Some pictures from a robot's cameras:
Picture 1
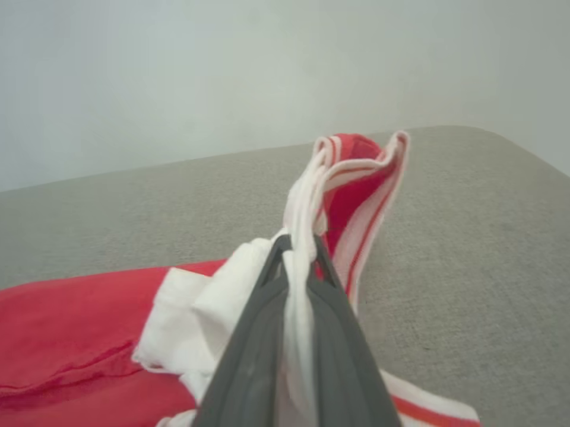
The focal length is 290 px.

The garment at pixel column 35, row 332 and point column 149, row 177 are 20.1 cm apart.
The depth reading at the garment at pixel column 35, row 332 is 16.6 cm.
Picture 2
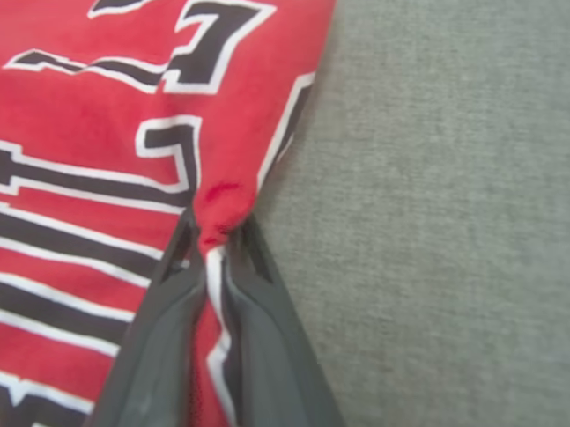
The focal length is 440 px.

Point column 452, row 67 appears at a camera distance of 11.8 cm.
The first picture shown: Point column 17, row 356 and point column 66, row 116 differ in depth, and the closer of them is point column 17, row 356.
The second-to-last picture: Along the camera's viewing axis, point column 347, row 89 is 47.4 cm out.
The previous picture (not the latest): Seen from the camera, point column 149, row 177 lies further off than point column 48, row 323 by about 16.7 cm.
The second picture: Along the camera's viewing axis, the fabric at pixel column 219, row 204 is 8.3 cm out.
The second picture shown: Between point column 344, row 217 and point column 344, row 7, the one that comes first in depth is point column 344, row 217.
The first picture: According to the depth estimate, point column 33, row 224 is 28.3 cm from the camera.
